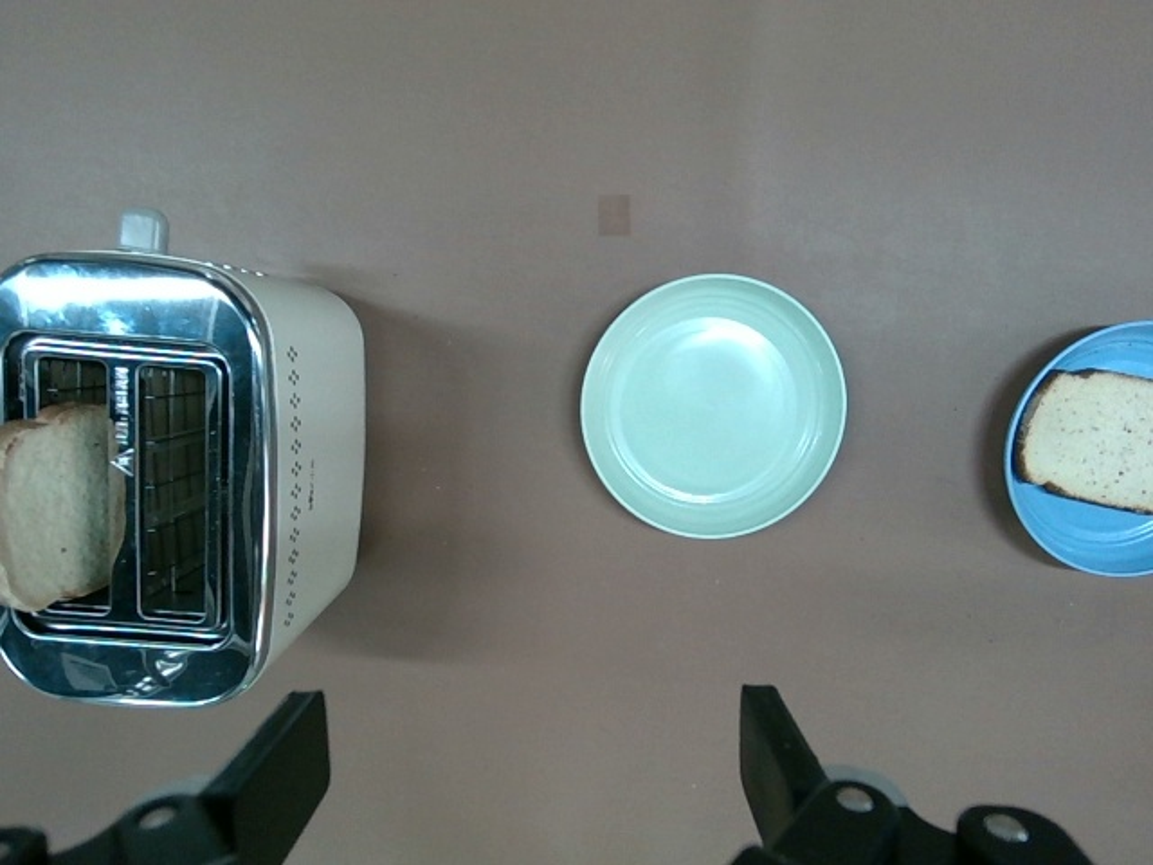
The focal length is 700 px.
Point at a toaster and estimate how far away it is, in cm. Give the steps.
Pixel: (226, 370)
Edge pixels: (182, 260), (182, 705)
Size in pixels = 705 - 260 = 445 px
Actual size ~ 24.6 cm
Distance from the camera = focal length * actual size / size in pixels = 700 * 24.6 / 445 = 38.7 cm
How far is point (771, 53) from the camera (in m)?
0.512
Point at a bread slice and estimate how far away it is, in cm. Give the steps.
Pixel: (62, 485)
Edge pixels: (63, 406), (63, 599)
Size in pixels = 599 - 406 = 193 px
Actual size ~ 10.1 cm
Distance from the camera = focal length * actual size / size in pixels = 700 * 10.1 / 193 = 36.6 cm
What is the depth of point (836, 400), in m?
0.528
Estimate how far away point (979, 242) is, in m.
0.530
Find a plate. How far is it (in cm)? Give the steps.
Pixel: (714, 382)
Edge pixels: (581, 406), (845, 406)
Size in pixels = 845 - 581 = 264 px
Actual size ~ 20.1 cm
Distance from the camera = focal length * actual size / size in pixels = 700 * 20.1 / 264 = 53.3 cm
